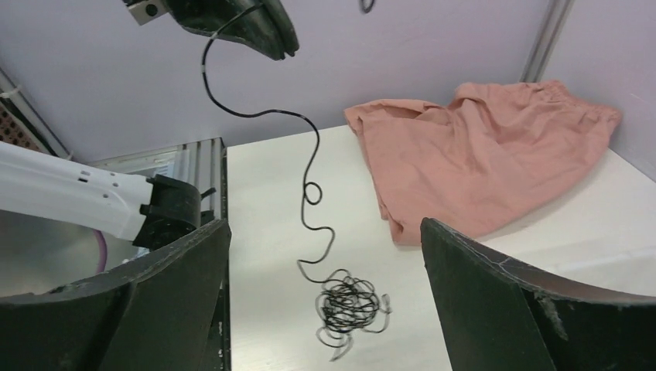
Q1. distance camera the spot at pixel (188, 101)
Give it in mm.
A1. It's roughly 650 millimeters from the lens.

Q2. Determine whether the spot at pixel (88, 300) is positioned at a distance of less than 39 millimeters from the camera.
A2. No.

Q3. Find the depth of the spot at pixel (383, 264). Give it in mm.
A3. Close to 475 millimeters.

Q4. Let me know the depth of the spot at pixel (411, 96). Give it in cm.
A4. It's about 75.2 centimeters away.

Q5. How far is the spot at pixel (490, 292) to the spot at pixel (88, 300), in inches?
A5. They're about 3.6 inches apart.

